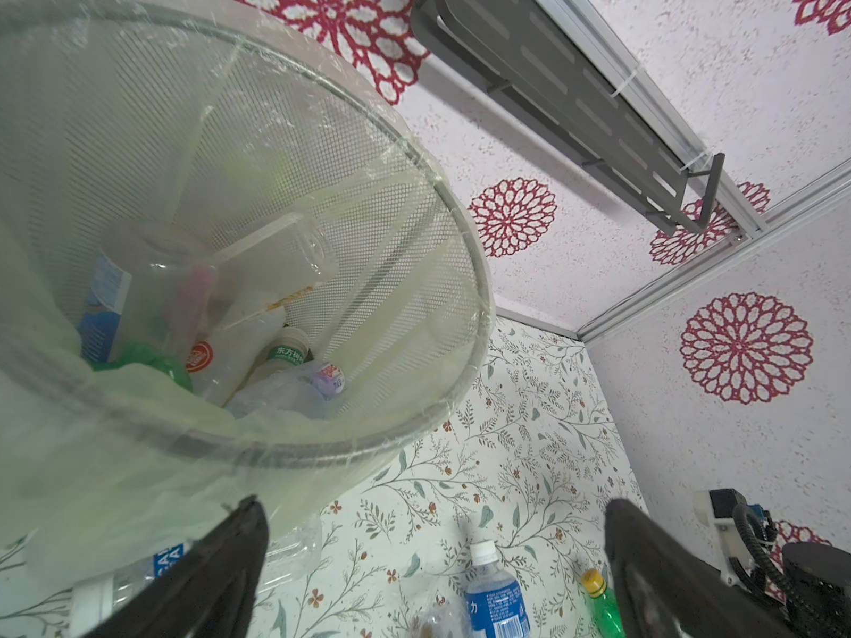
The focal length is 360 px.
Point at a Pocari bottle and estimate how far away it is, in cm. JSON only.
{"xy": [497, 610], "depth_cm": 37.3}
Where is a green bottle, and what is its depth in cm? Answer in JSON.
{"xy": [600, 605], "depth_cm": 49.9}
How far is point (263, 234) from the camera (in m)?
0.341
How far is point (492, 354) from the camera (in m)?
0.661
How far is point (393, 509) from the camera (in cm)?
42.0
